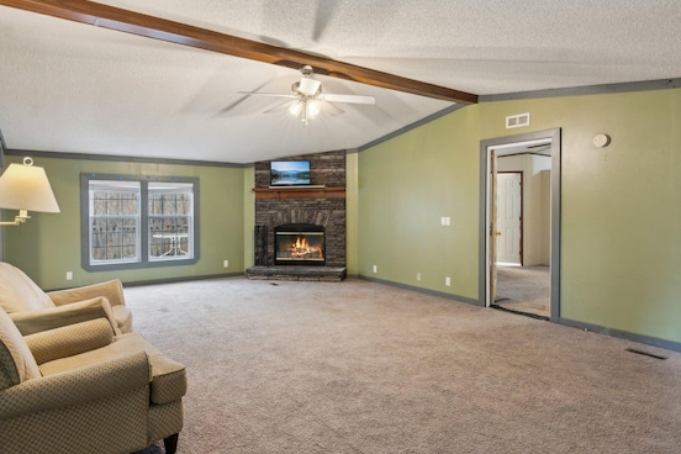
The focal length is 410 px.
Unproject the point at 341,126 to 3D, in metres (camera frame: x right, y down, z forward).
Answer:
(0.01, -1.53, 6.29)

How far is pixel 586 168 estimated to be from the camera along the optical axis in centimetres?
444

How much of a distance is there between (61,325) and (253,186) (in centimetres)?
575

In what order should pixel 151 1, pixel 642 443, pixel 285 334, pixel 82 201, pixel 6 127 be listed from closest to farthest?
pixel 642 443, pixel 151 1, pixel 285 334, pixel 6 127, pixel 82 201

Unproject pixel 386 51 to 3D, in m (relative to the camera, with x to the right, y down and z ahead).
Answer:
(0.39, -1.50, 3.53)

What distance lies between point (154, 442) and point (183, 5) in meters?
2.63

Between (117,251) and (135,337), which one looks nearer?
(135,337)

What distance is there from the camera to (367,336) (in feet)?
13.6

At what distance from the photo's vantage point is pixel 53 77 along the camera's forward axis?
3.75m

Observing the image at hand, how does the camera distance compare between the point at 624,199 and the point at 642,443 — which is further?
the point at 624,199

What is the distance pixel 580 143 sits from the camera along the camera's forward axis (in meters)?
4.49

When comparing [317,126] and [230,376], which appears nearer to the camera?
[230,376]

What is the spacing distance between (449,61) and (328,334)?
2.85 metres

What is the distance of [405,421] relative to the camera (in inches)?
96.0

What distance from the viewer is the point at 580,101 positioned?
14.7 feet

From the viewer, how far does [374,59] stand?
3.77 metres

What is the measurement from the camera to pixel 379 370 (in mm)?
3228

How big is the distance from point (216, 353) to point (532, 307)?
3965 mm

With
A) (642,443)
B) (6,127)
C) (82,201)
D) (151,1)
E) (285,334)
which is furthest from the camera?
(82,201)

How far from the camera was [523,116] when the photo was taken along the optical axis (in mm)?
4969

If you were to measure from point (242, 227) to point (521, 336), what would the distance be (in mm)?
5655

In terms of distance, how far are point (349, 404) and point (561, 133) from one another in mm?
3787

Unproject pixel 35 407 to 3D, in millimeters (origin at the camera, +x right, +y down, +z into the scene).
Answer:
(-1222, 723, 1621)
